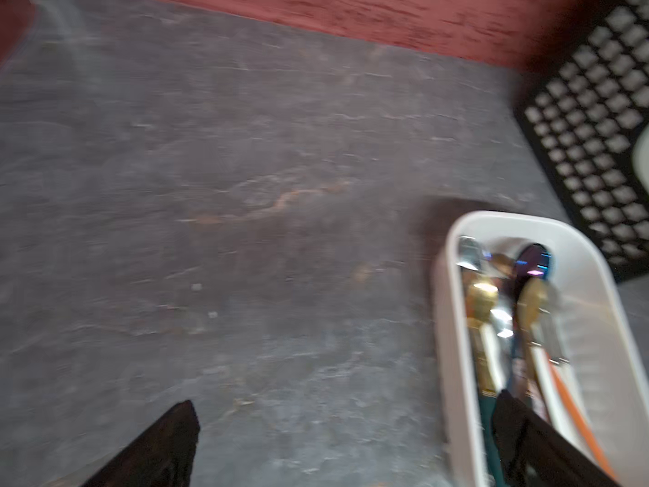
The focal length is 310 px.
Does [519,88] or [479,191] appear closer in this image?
[479,191]

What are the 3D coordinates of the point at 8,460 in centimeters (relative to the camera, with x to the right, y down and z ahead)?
(-21.8, 14.1, 23.2)

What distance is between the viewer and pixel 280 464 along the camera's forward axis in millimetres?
245

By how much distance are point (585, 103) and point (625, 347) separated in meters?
0.261

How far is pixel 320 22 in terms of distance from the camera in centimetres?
45.7

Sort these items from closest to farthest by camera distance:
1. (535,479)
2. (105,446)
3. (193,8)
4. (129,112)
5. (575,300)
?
(535,479), (105,446), (575,300), (129,112), (193,8)

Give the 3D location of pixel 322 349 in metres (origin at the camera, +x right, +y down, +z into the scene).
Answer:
(-0.001, 0.090, 0.282)

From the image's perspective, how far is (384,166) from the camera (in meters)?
0.374

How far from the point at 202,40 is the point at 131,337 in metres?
0.359

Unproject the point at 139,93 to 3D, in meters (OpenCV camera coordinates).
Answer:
(-0.212, -0.163, 0.372)

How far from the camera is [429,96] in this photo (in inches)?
17.07

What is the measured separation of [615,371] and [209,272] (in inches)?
14.87

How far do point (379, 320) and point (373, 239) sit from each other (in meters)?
0.081

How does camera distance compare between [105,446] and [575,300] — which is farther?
[575,300]

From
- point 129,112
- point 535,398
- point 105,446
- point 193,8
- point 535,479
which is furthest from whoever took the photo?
point 193,8

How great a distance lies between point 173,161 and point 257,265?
0.144 metres

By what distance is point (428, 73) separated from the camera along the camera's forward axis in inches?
17.83

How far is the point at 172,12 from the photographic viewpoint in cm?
43.6

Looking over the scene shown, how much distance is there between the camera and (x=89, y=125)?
0.347 meters

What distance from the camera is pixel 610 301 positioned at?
10.41 inches

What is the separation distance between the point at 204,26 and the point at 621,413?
616mm

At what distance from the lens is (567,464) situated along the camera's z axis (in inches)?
2.50

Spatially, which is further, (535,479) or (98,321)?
(98,321)
